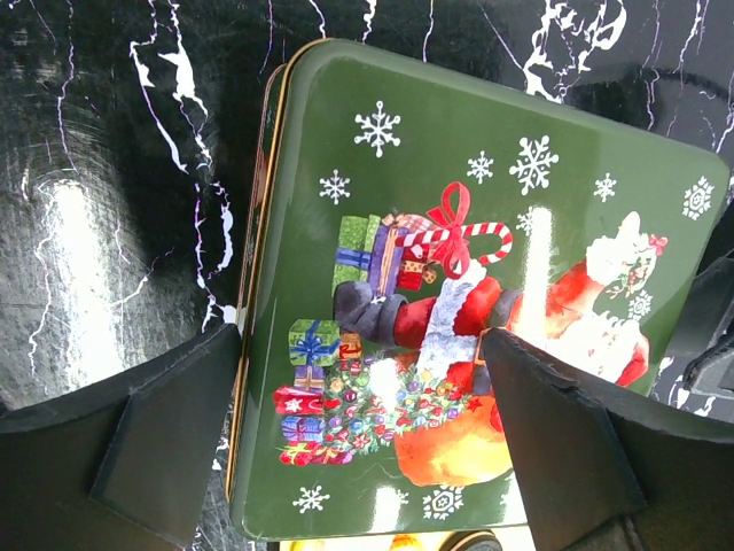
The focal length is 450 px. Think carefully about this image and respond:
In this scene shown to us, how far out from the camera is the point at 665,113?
245mm

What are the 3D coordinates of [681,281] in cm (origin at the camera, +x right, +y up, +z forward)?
(12.3, -0.1, 17.4)

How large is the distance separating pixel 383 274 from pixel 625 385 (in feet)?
0.391

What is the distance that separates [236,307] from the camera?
0.623 feet

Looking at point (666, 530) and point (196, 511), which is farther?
point (196, 511)

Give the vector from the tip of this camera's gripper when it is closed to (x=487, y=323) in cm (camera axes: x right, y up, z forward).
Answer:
(4.3, 0.4, 0.4)

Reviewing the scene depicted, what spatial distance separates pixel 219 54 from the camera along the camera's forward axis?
6.20 inches

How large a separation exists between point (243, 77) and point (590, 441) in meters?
0.158

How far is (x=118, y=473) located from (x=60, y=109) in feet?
0.417

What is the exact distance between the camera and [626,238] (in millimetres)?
159

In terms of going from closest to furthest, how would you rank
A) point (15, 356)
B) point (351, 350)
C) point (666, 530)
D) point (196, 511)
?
point (666, 530)
point (196, 511)
point (351, 350)
point (15, 356)

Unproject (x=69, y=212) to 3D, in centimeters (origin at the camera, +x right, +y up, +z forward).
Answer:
(-10.6, 2.4, 15.6)

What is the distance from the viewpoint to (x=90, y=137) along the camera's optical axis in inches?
5.95

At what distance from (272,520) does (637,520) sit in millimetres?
123

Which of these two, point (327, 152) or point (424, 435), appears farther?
point (424, 435)

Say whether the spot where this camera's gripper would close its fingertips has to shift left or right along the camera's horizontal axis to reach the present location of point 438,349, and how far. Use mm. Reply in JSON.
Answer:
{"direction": "right", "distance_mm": 25}

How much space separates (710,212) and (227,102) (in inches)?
7.29

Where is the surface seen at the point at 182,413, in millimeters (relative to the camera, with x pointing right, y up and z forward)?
(-43, -31, 103)

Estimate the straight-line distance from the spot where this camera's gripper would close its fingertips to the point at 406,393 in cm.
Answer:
2.4

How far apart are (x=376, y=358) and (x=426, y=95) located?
80 mm

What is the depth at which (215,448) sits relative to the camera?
125 millimetres

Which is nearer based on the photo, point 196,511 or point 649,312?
point 196,511

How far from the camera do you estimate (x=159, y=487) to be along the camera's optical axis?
9.2cm

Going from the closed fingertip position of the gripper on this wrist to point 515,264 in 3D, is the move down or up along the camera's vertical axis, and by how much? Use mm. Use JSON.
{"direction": "up", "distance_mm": 24}

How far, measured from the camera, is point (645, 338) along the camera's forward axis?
17.7 cm

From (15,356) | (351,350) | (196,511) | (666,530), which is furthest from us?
(15,356)

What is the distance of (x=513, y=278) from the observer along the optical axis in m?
0.150
